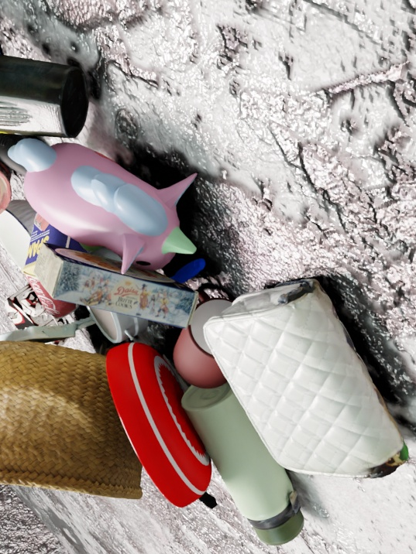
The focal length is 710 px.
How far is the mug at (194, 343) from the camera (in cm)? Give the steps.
Opposite edges: (204, 293), (198, 387)
Physical size parallel to the image plane ≈ 10.3 cm
Size in the image = √((204 − 198)² + (387 − 293)²) = 94 px
Depth = focal length × physical size / size in the image = 710 × 10.3 / 94 = 77.8 cm
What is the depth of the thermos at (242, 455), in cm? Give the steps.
Opposite edges: (203, 388), (287, 543)
Physical size parallel to the image plane ≈ 21.8 cm
Size in the image = √((287 − 203)² + (543 − 388)²) = 176 px
Depth = focal length × physical size / size in the image = 710 × 21.8 / 176 = 87.9 cm
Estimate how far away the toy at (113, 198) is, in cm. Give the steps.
Opposite edges: (9, 149), (194, 251)
Physical size parallel to the image plane ≈ 21.7 cm
Size in the image = √((194 − 9)² + (251 − 149)²) = 211 px
Depth = focal length × physical size / size in the image = 710 × 21.7 / 211 = 73.0 cm
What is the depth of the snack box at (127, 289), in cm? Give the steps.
Opposite edges: (35, 265), (197, 303)
Physical size parallel to the image plane ≈ 17.7 cm
Size in the image = √((197 − 35)² + (303 − 265)²) = 166 px
Depth = focal length × physical size / size in the image = 710 × 17.7 / 166 = 75.7 cm
